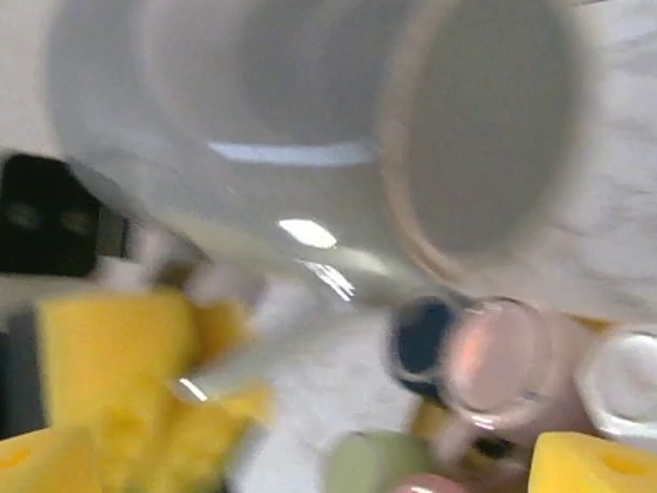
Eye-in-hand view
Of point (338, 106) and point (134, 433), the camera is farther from point (134, 433).
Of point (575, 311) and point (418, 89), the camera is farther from point (575, 311).
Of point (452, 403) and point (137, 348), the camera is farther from point (452, 403).
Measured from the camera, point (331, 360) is 68.6 cm away.
